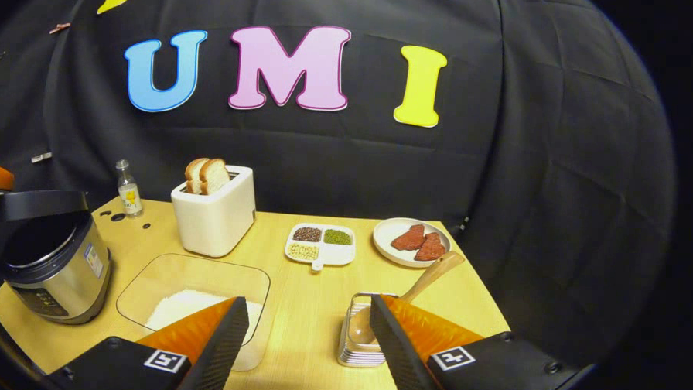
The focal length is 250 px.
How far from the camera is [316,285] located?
44.0 cm

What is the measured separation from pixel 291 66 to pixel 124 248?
72.1 centimetres

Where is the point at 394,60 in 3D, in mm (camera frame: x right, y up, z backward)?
(168, 468, -659)

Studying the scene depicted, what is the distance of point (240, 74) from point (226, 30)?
0.613 ft

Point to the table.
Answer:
[307, 385]

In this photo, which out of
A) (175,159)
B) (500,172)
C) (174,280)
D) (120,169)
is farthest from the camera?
(500,172)

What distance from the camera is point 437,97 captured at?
0.728 m

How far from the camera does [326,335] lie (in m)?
0.327

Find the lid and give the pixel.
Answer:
(32,205)

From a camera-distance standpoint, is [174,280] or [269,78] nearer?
[174,280]

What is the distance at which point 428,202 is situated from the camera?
87.9 centimetres

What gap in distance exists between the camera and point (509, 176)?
77.2cm

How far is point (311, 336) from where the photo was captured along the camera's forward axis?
0.321m

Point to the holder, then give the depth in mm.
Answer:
(356, 351), 247 mm

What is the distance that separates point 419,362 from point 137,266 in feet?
1.860

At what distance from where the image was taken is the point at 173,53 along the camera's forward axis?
50.1 cm

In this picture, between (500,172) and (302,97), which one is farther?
(500,172)

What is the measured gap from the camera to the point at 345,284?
1.479 feet

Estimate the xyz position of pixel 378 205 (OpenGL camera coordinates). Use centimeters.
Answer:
(11.1, -4.0, -84.4)

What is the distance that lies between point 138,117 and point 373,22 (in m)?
0.841
